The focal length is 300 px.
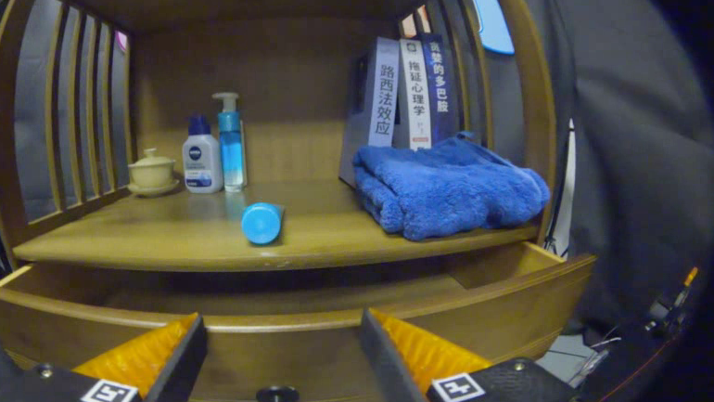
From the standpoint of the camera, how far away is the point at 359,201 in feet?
1.274

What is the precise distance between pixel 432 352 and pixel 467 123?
1.201ft

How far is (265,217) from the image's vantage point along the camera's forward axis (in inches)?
8.80

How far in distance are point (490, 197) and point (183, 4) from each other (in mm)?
540

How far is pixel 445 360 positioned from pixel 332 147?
1.700ft

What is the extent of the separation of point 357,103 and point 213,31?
326mm

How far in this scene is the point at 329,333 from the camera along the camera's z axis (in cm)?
14.8

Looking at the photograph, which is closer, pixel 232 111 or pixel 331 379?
pixel 331 379

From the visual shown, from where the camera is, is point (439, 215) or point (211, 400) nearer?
point (211, 400)

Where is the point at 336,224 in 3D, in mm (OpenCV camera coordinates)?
(-20, 26, 297)

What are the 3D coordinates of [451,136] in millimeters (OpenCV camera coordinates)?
(141, -104, 422)

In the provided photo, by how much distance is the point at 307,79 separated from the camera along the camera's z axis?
0.526m

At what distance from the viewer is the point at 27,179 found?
333mm

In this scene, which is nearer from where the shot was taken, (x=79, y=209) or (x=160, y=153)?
(x=79, y=209)

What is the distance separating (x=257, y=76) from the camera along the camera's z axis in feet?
1.639

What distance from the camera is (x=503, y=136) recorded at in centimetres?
69.1

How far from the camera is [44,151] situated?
363mm
